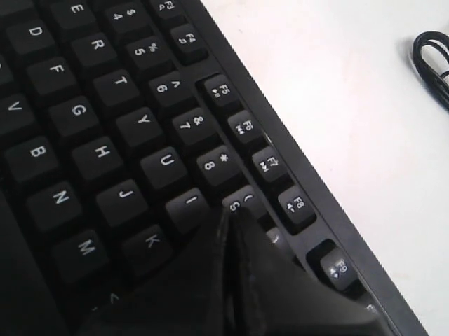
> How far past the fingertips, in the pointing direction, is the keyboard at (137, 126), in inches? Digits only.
1.2
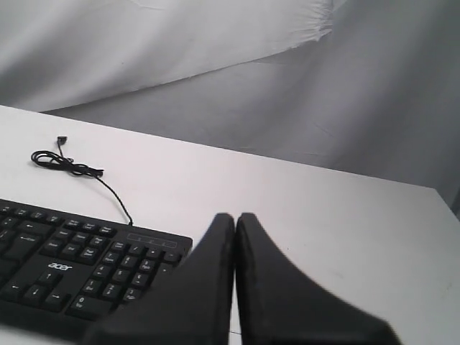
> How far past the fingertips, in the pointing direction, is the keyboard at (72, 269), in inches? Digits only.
7.4
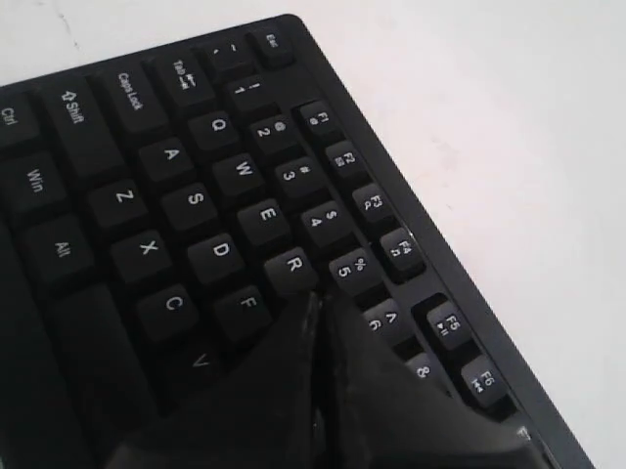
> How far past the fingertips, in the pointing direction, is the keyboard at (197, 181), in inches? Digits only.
2.1
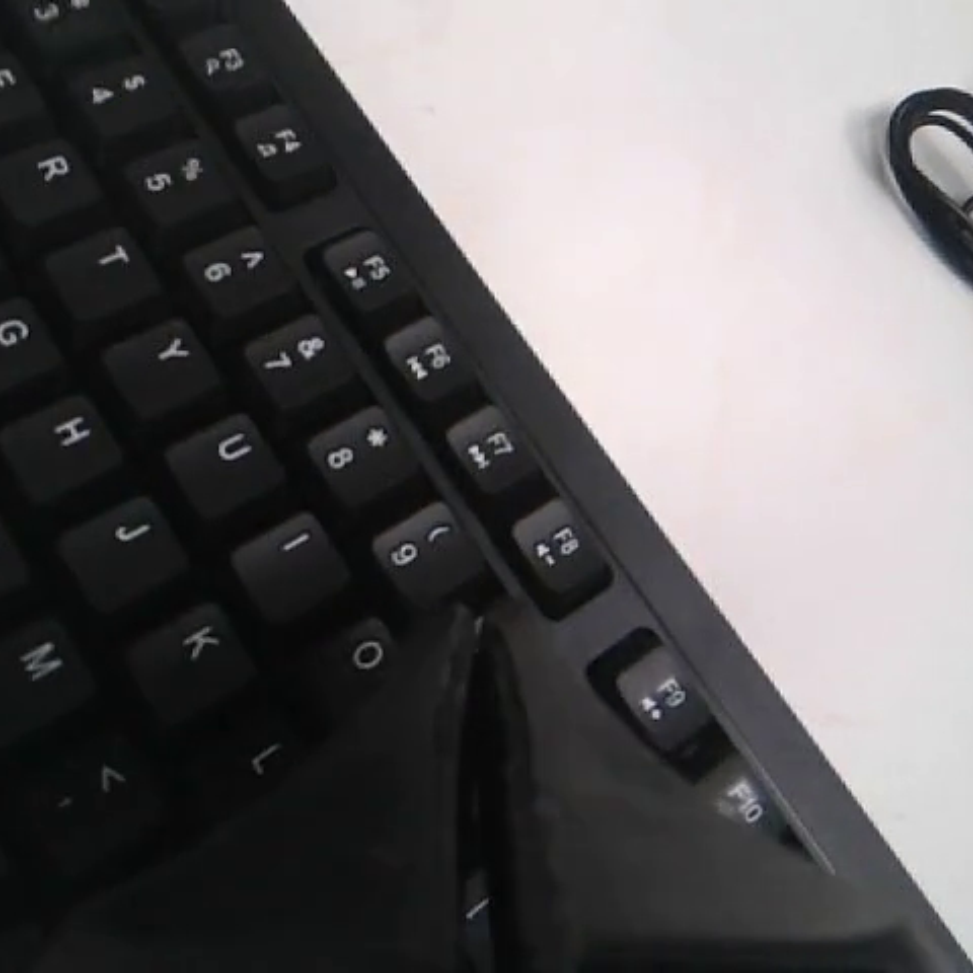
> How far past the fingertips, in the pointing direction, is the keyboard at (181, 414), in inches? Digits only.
1.9
